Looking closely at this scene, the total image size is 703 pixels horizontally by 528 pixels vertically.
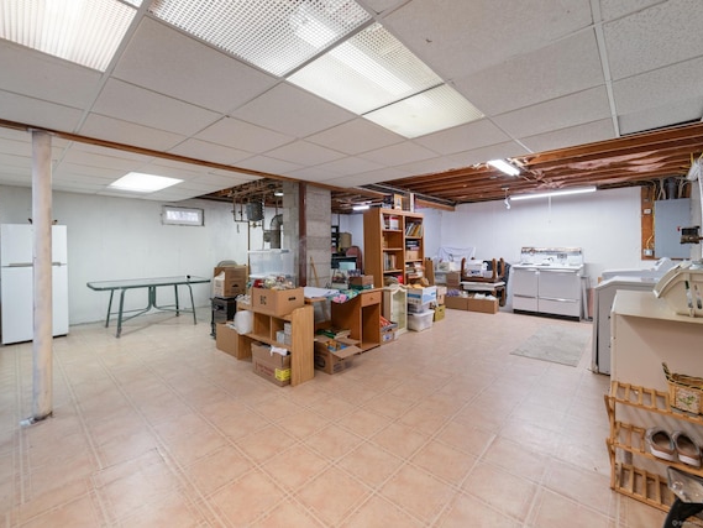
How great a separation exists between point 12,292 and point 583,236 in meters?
10.4

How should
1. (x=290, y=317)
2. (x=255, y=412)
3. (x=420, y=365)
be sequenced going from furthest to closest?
(x=420, y=365) > (x=290, y=317) > (x=255, y=412)

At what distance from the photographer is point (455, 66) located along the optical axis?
1.78 meters

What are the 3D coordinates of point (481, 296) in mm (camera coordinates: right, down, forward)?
(2992, 750, 7232)

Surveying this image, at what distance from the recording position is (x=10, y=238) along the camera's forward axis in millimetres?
4417

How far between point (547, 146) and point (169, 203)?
23.4 feet

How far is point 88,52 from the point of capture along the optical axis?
1593 mm

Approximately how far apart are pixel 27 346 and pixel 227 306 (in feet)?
9.87

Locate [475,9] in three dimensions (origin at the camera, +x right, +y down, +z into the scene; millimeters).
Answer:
(531, -1101, 1349)

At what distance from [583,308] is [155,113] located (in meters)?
7.93

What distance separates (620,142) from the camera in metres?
3.65

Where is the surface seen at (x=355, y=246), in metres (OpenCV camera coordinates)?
(0.10, -0.58, 10.50)

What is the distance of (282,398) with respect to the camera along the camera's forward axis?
9.81ft

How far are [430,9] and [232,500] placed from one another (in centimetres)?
271

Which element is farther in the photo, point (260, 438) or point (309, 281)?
point (309, 281)

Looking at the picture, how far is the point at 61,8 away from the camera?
1339 millimetres

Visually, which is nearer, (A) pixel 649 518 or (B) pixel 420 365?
(A) pixel 649 518

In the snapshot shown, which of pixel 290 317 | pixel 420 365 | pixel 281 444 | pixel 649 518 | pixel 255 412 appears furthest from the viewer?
pixel 420 365

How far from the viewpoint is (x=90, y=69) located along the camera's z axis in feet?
5.70

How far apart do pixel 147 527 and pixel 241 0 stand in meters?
2.58

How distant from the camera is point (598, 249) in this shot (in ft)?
21.9

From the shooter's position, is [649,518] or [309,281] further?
[309,281]

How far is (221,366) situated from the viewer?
3777mm
